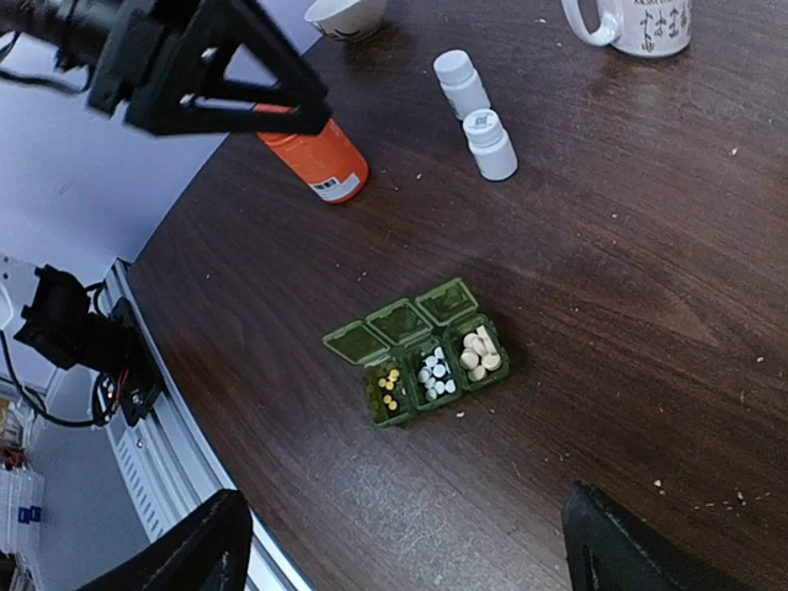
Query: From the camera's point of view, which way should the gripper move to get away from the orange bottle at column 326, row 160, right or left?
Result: Right.
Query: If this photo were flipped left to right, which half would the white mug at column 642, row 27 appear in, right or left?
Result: Left.
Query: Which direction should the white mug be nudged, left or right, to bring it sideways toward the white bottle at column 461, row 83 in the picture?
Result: Left.
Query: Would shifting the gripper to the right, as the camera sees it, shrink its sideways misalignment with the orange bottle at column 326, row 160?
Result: No.
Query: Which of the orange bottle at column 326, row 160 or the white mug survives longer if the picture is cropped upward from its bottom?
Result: The white mug.
